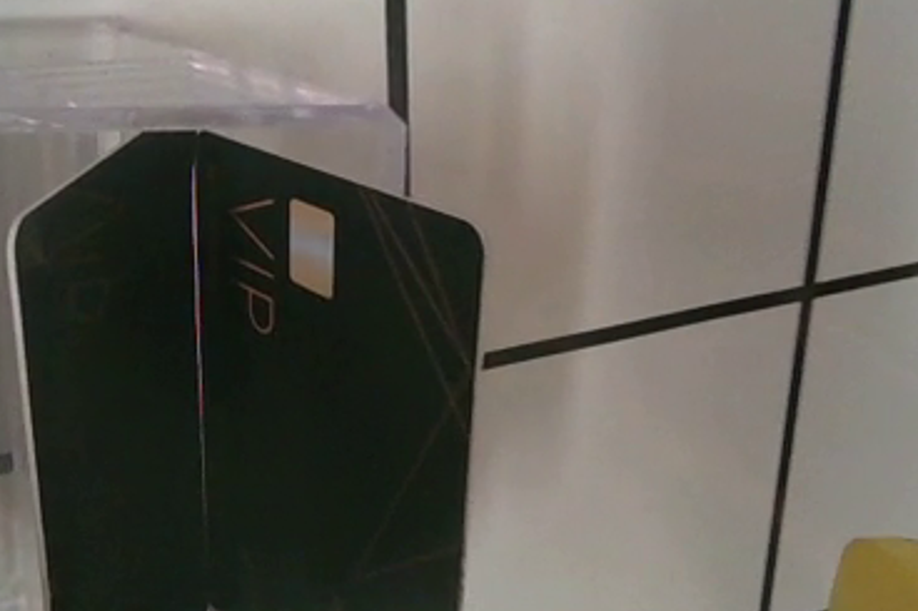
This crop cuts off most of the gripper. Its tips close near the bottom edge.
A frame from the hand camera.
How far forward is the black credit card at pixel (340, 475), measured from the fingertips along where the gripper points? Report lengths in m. Still 0.030 m.
